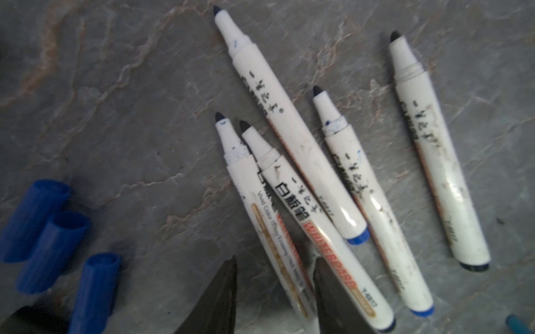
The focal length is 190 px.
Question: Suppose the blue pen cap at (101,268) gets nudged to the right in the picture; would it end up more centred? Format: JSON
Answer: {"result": "yes"}

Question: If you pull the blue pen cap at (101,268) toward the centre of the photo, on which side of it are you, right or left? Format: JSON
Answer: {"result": "right"}

